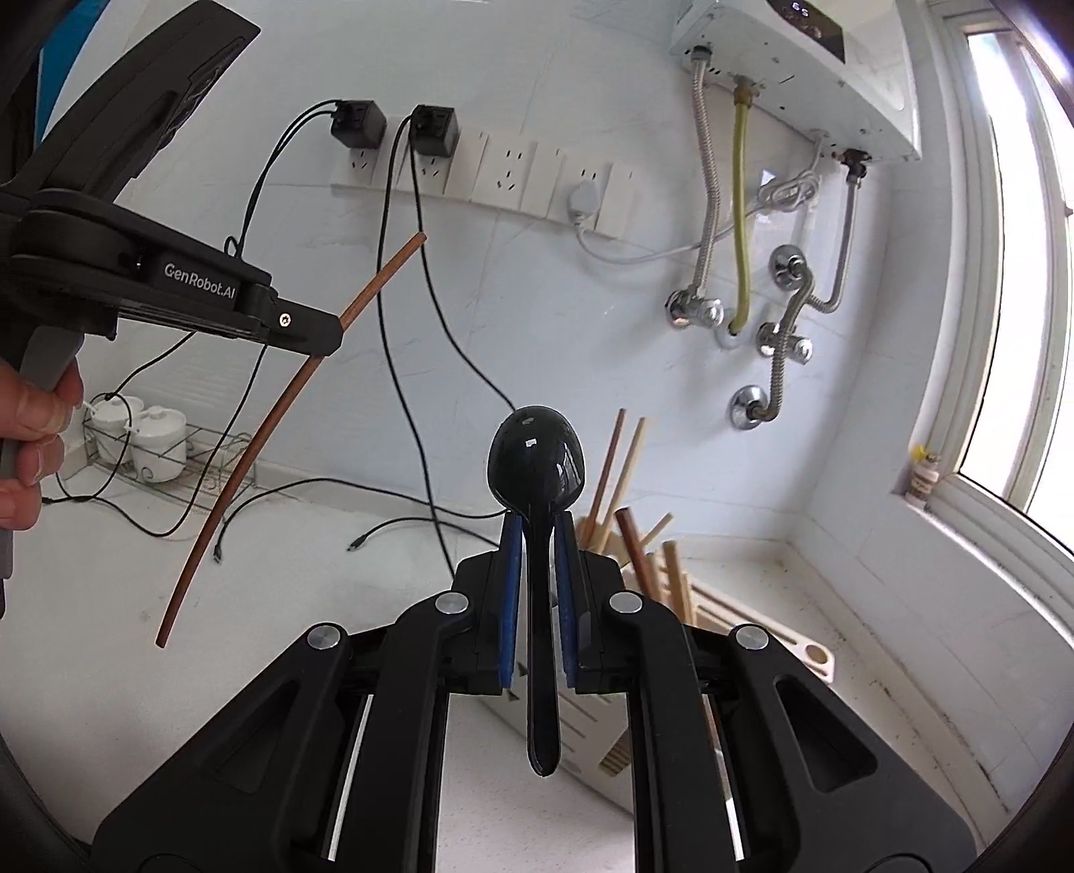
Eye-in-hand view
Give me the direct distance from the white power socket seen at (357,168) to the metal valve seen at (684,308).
41.4 cm
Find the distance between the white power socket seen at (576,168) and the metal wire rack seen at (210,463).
61.4 cm
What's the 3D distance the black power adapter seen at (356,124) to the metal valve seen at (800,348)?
55.0 cm
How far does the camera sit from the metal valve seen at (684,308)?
44.7 cm
